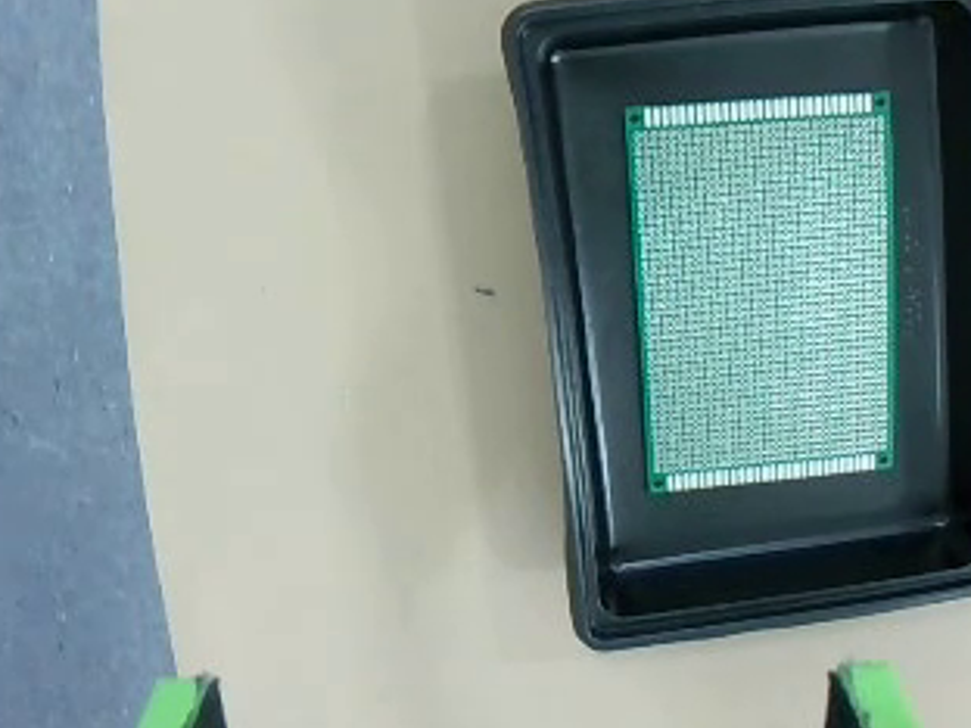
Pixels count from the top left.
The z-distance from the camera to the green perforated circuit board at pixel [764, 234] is 324 mm.
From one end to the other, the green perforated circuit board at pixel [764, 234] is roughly 118 mm.
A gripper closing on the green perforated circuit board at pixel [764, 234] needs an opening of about 79 mm.
